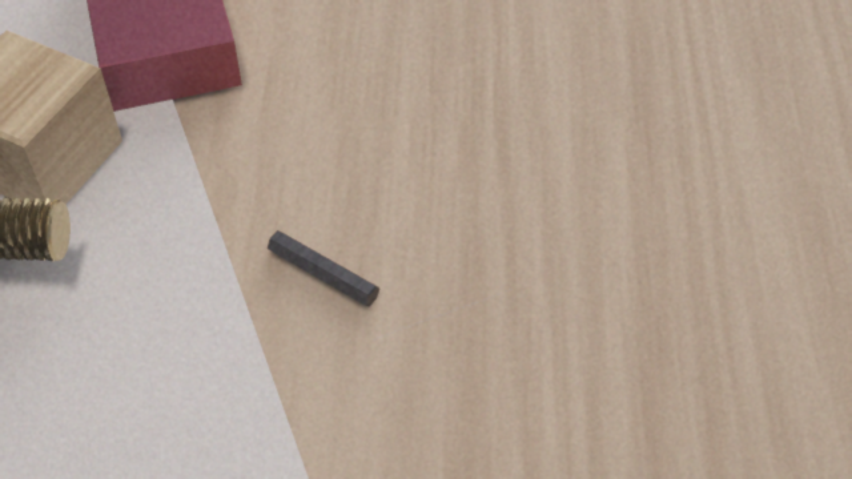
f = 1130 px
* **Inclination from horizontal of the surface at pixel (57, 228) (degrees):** 89°
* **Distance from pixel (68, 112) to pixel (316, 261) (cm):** 7.5 cm
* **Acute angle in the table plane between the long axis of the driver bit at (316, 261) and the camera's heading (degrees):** 57°
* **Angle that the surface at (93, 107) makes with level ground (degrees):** 90°
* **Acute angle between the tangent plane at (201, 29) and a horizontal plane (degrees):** 0°
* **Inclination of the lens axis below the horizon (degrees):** 54°
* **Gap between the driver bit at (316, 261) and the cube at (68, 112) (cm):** 5.6 cm
